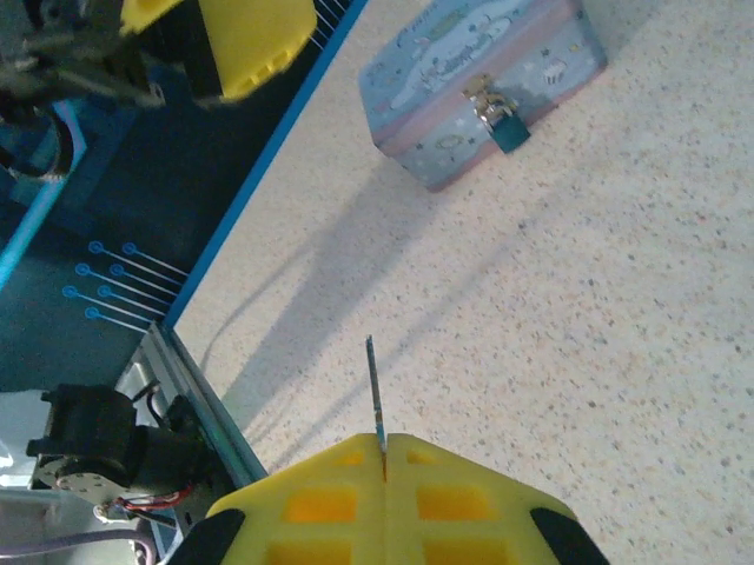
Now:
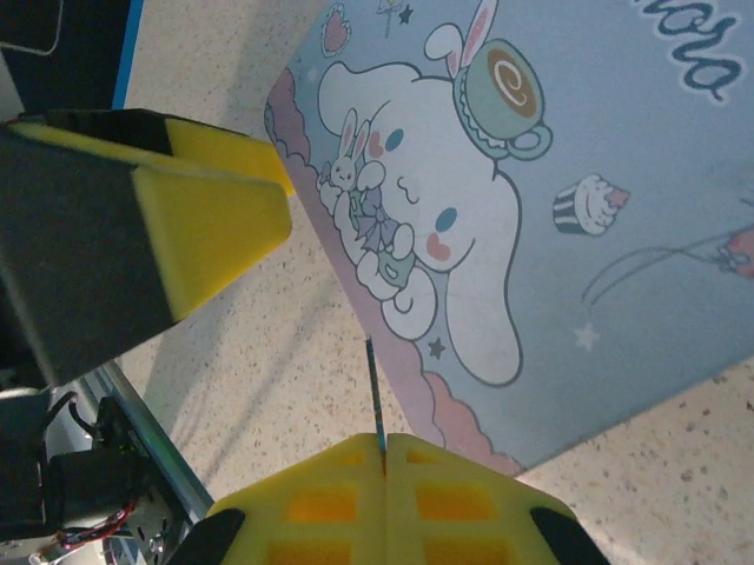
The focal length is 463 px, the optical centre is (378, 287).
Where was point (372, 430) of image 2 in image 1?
[458, 427]
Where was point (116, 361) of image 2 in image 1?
[198, 366]
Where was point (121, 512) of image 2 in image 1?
[176, 494]
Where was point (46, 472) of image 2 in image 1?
[133, 432]
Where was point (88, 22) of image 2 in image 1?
[258, 108]
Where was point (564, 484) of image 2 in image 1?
[625, 469]
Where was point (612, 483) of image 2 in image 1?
[665, 467]
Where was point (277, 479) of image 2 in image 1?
on the gripper
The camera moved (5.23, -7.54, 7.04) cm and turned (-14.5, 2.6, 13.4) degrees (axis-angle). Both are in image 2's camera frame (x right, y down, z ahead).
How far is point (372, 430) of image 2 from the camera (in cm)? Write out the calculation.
In image 1: (458, 427)
Lens distortion: small
Without the rotation = (458, 427) rotated by (14.5, -2.6, -13.4) degrees = (450, 288)
Parallax in y = 288 − 430 = -142 px
Pixels from centre = 288 − 287 = 1 px
Depth = (focal length × move down − pixels from centre × move ahead) / parallax = (463 × (-7.54) − 1 × 7.04) / (-142) = (-3491.02 − 7.04) / (-142) = -3498.06 / (-142) = 24.6 cm
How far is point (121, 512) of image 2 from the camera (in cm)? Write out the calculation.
In image 1: (176, 494)
Lens distortion: small
Without the rotation = (176, 494) rotated by (14.5, -2.6, -13.4) degrees = (206, 408)
Parallax in y = 408 − 512 = -104 px
Pixels from centre = 408 − 287 = 121 px
Depth = (focal length × move down − pixels from centre × move ahead) / parallax = (463 × (-7.54) − 121 × 7.04) / (-104) = (-3491.02 − 851.84) / (-104) = -4342.86 / (-104) = 41.8 cm
